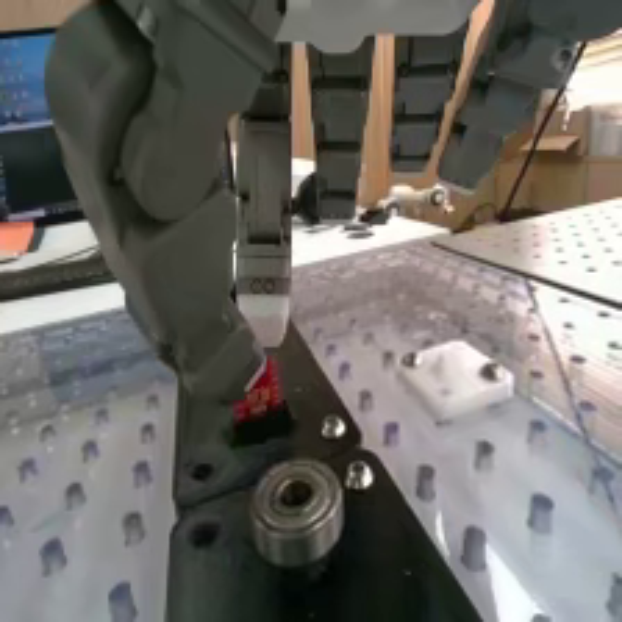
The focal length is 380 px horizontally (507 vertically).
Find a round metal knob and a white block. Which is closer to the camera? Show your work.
Round metal knob: at (298, 512), depth: about 9.2 cm
White block: at (462, 379), depth: about 16.6 cm
Comparison: 9.2 < 16.6
Closer to the camera: round metal knob
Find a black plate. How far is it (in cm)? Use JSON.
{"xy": [367, 556], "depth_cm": 9.8}
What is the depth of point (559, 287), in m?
0.263
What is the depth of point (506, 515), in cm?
11.5
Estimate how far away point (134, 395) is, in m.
0.207
